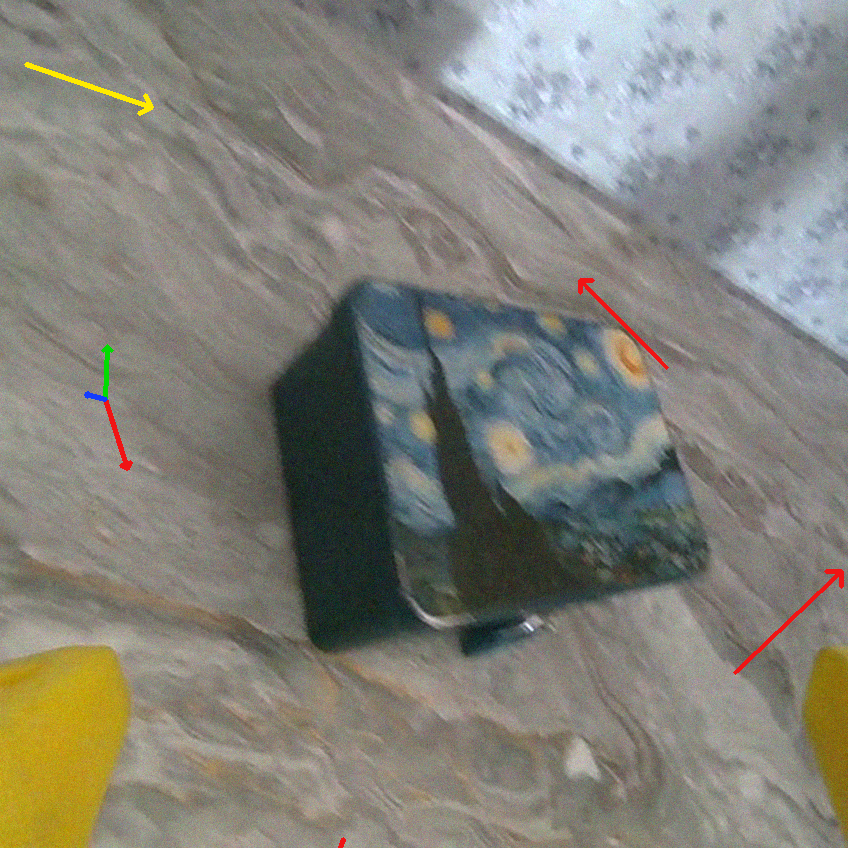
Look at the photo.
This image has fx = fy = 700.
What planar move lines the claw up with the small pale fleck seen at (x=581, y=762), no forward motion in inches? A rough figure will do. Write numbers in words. two inches to the right; eight inches down
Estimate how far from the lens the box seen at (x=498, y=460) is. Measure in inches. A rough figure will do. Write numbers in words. ten inches
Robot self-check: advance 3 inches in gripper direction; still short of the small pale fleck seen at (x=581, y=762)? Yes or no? yes
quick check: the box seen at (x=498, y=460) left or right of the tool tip right
